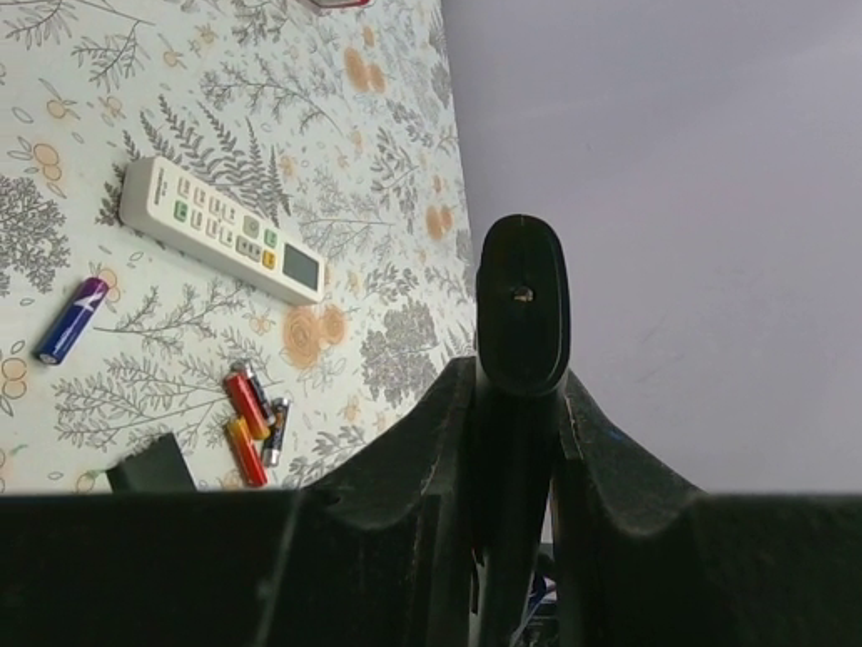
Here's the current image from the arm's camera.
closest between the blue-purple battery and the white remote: the blue-purple battery
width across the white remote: 4 cm
